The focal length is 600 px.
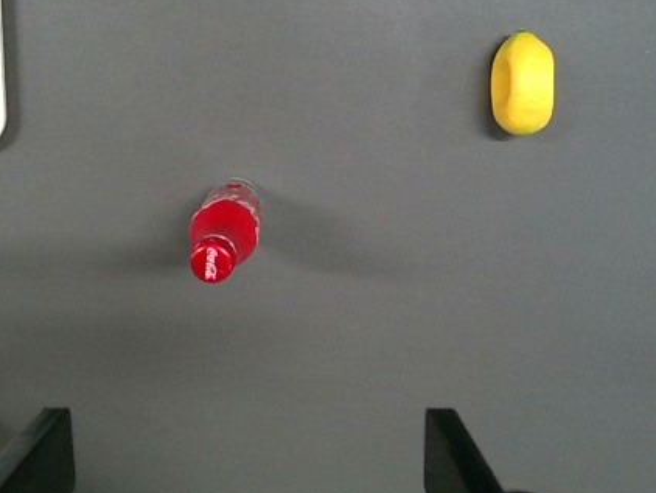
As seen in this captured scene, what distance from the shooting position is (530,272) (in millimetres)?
593

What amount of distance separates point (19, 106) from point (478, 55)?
0.416 m

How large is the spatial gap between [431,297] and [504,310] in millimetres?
73

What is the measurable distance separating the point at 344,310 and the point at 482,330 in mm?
138

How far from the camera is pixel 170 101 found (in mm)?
526

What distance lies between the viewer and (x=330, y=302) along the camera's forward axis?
0.586 m

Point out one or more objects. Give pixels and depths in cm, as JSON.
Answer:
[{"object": "red bottle", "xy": [223, 230], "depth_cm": 40.8}, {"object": "yellow lemon", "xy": [521, 83], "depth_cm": 49.6}]

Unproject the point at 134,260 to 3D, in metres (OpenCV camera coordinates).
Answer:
(-0.185, 0.013, 0.561)

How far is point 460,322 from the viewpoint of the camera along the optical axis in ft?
1.973

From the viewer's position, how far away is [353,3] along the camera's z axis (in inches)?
20.35

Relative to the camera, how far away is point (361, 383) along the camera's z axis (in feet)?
2.004

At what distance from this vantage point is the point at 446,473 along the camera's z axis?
12.3 cm

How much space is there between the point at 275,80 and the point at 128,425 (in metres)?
0.375

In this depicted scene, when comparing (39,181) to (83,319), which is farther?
(83,319)

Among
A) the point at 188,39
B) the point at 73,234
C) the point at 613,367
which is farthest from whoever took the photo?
the point at 613,367

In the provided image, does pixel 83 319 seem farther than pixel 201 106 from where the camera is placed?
Yes

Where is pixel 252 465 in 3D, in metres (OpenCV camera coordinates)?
(-0.079, 0.227, 0.627)

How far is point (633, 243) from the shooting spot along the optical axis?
0.594m
